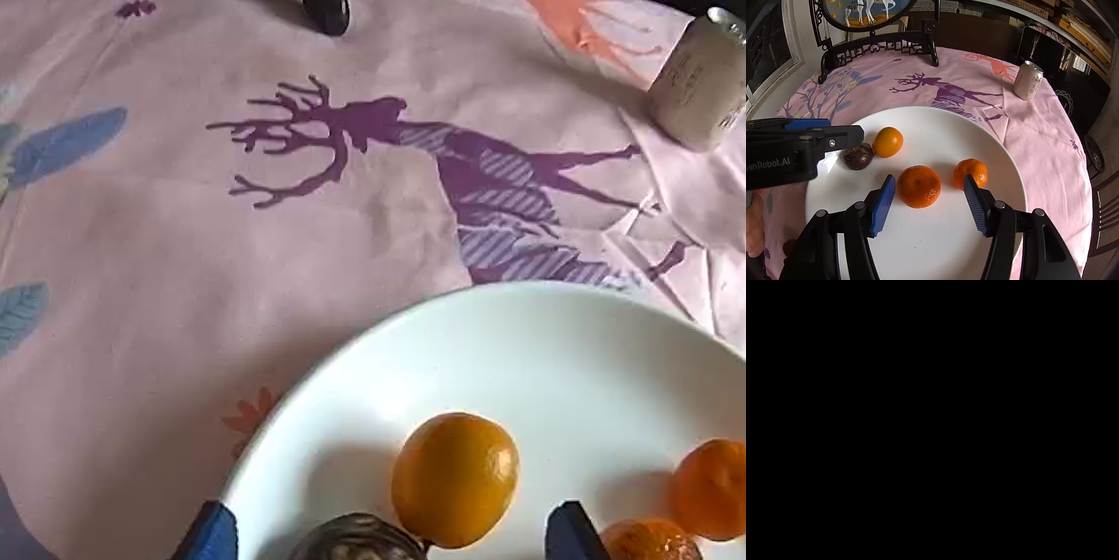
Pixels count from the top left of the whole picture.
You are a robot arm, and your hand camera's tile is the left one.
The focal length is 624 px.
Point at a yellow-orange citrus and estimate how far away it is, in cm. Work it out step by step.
Location: (454, 479)
Edge pixels: (424, 540), (485, 418)
Size in pixels = √((485 − 424)² + (540 − 418)²) = 136 px
Actual size ≈ 3.9 cm
Distance from the camera = focal length × actual size / size in pixels = 624 × 3.9 / 136 = 17.9 cm
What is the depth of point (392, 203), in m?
0.27
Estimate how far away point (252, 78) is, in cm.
29.9
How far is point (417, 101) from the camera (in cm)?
32.1
